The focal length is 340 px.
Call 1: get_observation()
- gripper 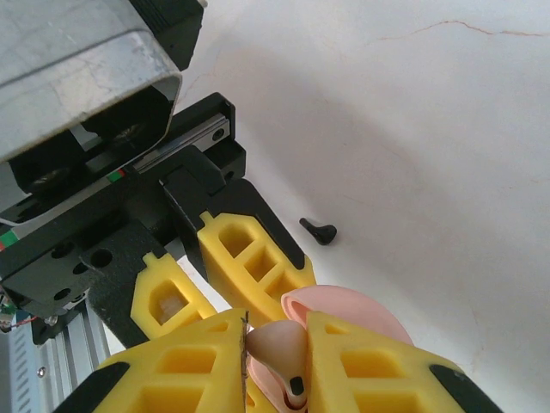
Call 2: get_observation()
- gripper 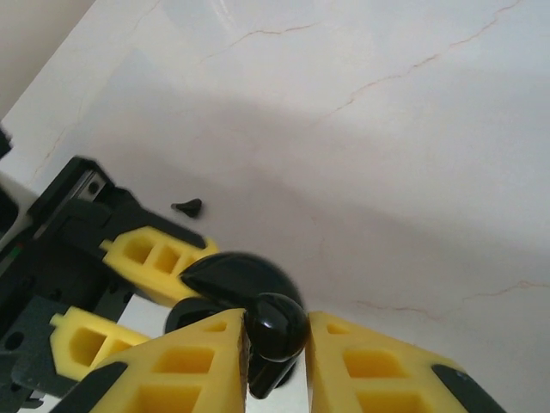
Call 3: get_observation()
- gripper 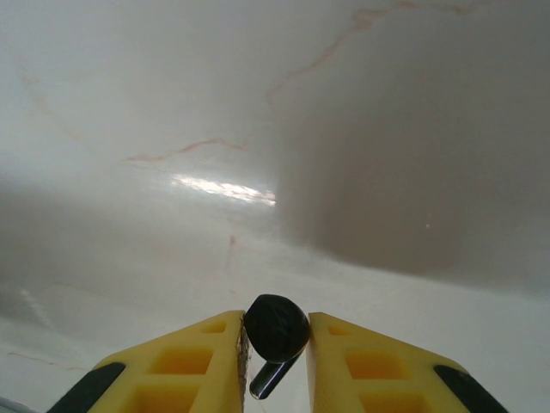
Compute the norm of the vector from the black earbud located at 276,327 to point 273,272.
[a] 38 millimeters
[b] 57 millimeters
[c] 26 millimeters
a
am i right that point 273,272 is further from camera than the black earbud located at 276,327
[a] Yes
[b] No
a
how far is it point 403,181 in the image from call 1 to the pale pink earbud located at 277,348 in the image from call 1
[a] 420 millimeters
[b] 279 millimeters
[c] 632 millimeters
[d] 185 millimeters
d
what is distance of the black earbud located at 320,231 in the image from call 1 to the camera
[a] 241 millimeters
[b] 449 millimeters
a
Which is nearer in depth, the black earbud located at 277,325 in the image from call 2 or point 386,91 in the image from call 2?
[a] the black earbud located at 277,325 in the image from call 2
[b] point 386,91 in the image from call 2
a
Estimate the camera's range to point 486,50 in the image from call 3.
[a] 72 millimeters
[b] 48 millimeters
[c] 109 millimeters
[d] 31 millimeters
a
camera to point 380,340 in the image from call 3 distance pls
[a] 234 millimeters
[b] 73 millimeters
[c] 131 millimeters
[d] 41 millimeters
b
